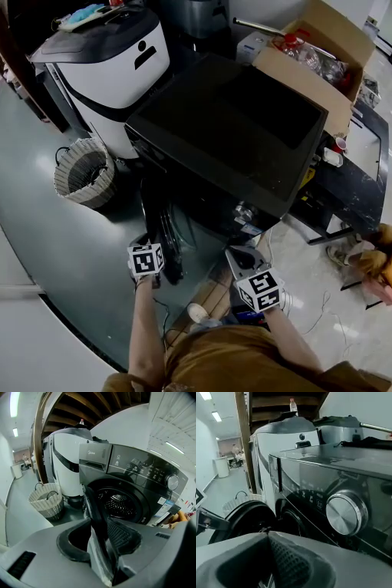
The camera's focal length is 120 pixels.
Q: Which is the far one, the control knob at pixel <347, 510> or the door at pixel <245, 514>? Return JSON.
A: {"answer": "door"}
Q: What depth would a depth sensor at the camera report for pixel <239, 411> in meters? Return JSON.
A: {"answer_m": 1.40}
Q: I wonder if pixel <292, 395> is further away from the camera than pixel <213, 454>. Return JSON.
A: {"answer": false}
Q: Work out whether pixel <240, 421> or pixel <373, 512> is the more distant one. Return JSON.
A: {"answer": "pixel <240, 421>"}
Q: Order pixel <201, 397> and pixel <259, 406> by distance to the camera: which is closest? Return JSON.
A: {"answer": "pixel <259, 406>"}
Q: Pixel <239, 411> from the door at pixel <245, 514>, distance in meters? Return JSON.
A: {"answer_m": 1.79}
